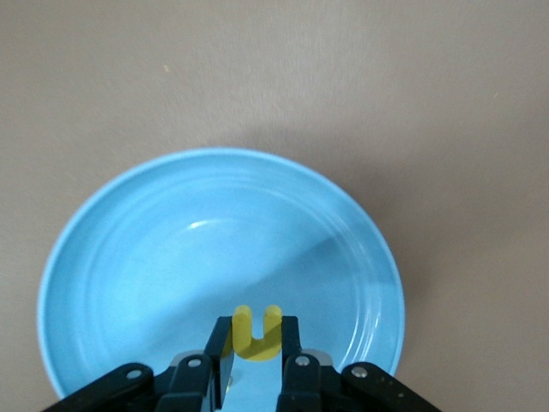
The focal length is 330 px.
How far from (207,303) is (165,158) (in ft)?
0.291

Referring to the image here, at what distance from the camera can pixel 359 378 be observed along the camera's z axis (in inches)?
4.15

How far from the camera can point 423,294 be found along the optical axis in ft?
0.690

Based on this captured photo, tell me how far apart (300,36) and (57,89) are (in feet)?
0.456

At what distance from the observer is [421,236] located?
0.671ft

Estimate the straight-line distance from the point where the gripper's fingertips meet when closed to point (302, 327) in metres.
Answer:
0.047

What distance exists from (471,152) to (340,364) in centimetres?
15.1

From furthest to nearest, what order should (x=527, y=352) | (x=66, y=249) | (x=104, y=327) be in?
1. (x=527, y=352)
2. (x=104, y=327)
3. (x=66, y=249)

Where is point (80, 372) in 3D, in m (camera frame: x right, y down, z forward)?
(-0.112, 0.092, 0.188)

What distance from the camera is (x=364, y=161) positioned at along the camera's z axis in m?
0.196

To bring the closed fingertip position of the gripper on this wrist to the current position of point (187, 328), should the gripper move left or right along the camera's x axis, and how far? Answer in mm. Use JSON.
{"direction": "left", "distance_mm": 44}

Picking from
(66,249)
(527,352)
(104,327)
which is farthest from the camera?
(527,352)

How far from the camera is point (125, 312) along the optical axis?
0.647 feet

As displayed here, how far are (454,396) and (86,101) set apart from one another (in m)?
0.296

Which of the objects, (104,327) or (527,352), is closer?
(104,327)

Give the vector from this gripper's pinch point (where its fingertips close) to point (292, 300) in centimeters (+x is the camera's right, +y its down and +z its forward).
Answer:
(2.0, -0.7, 3.6)

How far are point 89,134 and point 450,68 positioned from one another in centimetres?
21.1

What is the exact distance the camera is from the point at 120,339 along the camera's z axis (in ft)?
0.650

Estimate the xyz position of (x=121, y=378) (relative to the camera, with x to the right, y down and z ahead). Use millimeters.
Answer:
(-50, 54, 105)

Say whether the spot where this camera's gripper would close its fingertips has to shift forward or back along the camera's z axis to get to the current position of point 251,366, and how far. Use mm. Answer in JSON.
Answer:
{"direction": "forward", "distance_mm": 41}

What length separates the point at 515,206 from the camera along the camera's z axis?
20.3cm

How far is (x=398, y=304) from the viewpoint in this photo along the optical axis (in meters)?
0.185

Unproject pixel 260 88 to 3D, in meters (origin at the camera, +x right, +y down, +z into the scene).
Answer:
(-0.010, -0.069, 0.188)

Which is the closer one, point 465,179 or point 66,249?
point 66,249

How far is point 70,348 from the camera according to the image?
0.607ft

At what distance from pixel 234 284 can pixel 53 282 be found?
96 millimetres

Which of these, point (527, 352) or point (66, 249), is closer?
point (66, 249)
